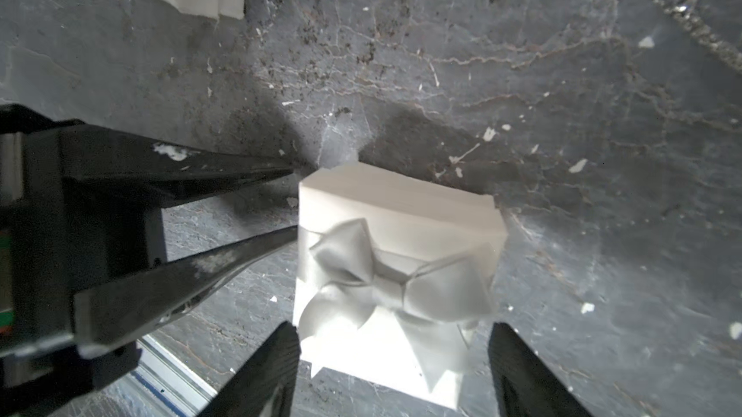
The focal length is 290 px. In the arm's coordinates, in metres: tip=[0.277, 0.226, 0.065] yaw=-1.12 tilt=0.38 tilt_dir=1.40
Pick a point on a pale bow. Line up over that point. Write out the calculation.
Pale bow: at (388, 273)
Going straight down, the gripper lands at: (417, 325)
Gap right in the picture ≈ -0.012 m
Gap up in the picture ≈ 0.015 m
Picture right, in the arm's axes = (cos(yaw), sin(yaw)) = (cos(-1.12), sin(-1.12)) = (0.436, -0.900)
Picture up, in the arm's axes = (-sin(yaw), cos(yaw)) = (0.900, 0.436)
Move = gap right · picture right + gap up · picture up = -0.012 · (0.436, -0.900) + 0.015 · (0.900, 0.436) = (0.008, 0.017) m
New position = tip + move = (0.277, 0.226) + (0.008, 0.017) = (0.285, 0.243) m
Distance to move = √(0.008² + 0.017²) = 0.019 m
Lined up before moving (within 0.02 m)? 0.019 < 0.02, so yes
